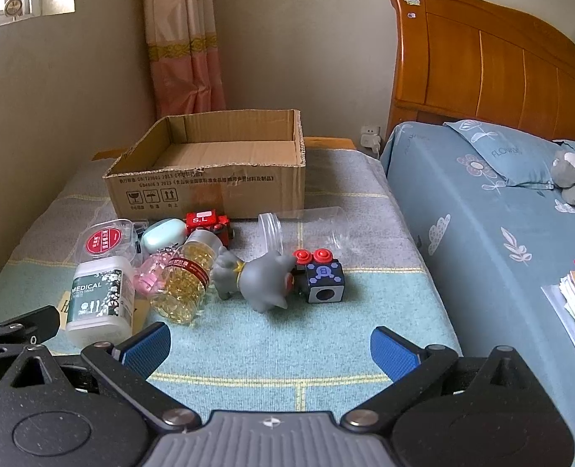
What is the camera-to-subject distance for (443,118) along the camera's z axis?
3.579 ft

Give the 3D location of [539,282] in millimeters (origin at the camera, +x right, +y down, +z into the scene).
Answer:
(510, 86, 466)

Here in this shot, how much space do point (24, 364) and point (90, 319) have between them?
19.1 cm

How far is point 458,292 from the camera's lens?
25.26 inches

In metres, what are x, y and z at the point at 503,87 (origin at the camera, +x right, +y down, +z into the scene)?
(0.929, -0.644, 0.986)

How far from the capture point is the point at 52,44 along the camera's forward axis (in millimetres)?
417

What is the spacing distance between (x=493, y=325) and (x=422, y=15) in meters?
1.11

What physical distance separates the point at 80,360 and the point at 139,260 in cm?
28.2

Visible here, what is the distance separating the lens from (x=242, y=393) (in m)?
0.22

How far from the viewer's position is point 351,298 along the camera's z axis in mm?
304

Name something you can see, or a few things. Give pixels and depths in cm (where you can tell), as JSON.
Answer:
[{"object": "clear plastic jar", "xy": [303, 227]}, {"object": "black cube", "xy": [324, 282], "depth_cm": 28.4}]

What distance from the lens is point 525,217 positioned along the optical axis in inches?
25.16

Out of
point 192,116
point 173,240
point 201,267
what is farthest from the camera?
point 192,116

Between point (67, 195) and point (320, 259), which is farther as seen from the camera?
point (67, 195)

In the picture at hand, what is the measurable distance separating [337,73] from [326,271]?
1.17 metres

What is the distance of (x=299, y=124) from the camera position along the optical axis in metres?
0.47

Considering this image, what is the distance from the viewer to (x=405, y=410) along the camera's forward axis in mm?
58

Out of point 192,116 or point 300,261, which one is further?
point 192,116
